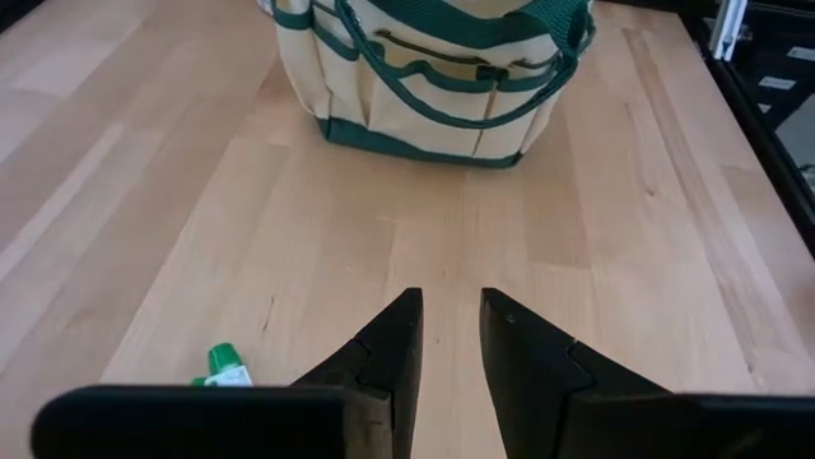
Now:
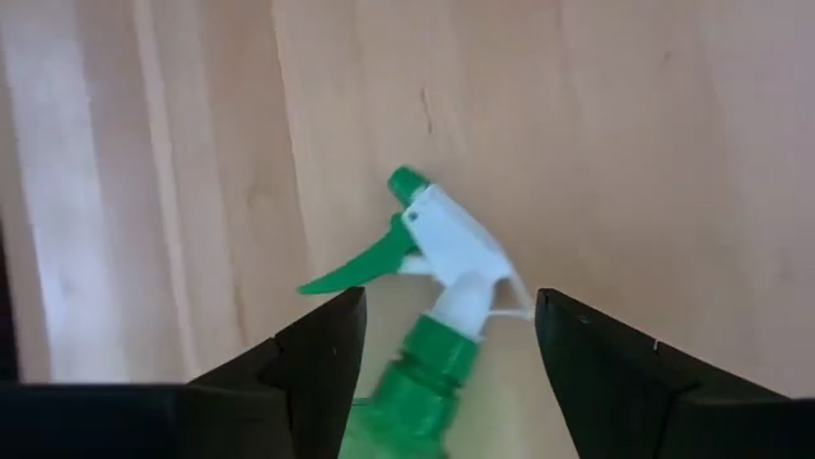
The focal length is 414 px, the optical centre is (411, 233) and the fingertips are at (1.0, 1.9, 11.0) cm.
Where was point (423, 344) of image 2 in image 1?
out of view
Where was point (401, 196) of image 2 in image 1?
[213, 365]
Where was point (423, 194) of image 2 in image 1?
[232, 370]
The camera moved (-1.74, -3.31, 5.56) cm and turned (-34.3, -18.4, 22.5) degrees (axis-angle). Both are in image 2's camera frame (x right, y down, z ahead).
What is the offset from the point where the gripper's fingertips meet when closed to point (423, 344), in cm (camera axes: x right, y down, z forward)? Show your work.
Same point in image 1: out of view, so can't triangulate
Depth by eye ≈ 15.6 cm
Right of the camera = (x - centre x) · depth / focal length = (423 - 411) · 15.6 / 414 = 0.5 cm
Down from the camera = (y - centre y) · depth / focal length = (344 - 233) · 15.6 / 414 = 4.2 cm
From the fingertips = (right, down, depth) - fingertips = (0.5, 4.2, 15.6) - (1.0, 1.9, 11.0) = (-0.5, 2.3, 4.6) cm
Between the fingers? no
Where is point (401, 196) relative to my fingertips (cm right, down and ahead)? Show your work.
Same point in image 1: (213, 365)
Lens distortion: small
Without the rotation = (213, 365) rotated by (34.3, 18.4, -22.5) degrees = (374, 148)
Shift in y = 148 - 196 = -48 px
Pixels from centre = 148 - 233 = -85 px
Depth = (focal length · move down - pixels from centre · move ahead) / shift = (414 · (-3.31) - (-85) · 5.56) / (-48) = (-1370.34 - (-472.6)) / (-48) = -897.74 / (-48) = 18.7 cm
Right of the camera = (x - centre x) · depth / focal length = (401 - 411) · 18.7 / 414 = -0.5 cm
Down from the camera = (y - centre y) · depth / focal length = (196 - 233) · 18.7 / 414 = -1.7 cm
From the fingertips = (right, down, depth) - fingertips = (-0.5, -1.7, 18.7) - (1.0, 1.9, 11.0) = (-1.5, -3.6, 7.7) cm
Between the fingers? no
